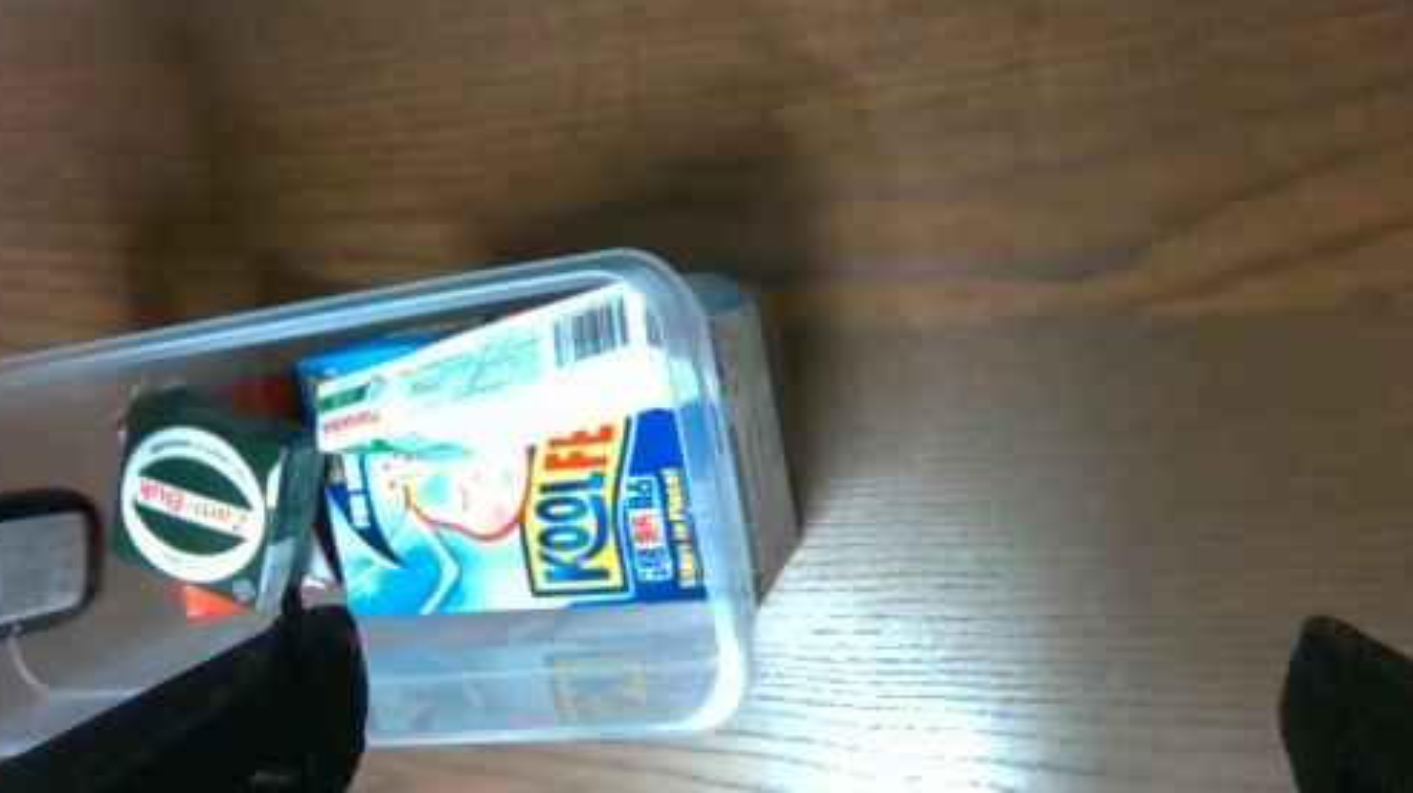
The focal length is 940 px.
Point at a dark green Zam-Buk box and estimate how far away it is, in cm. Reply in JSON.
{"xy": [219, 466], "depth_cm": 32.0}
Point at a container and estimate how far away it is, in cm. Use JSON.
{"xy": [595, 670], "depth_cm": 31.6}
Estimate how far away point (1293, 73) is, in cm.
28.4
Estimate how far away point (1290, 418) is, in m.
0.298
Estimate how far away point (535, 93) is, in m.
0.343
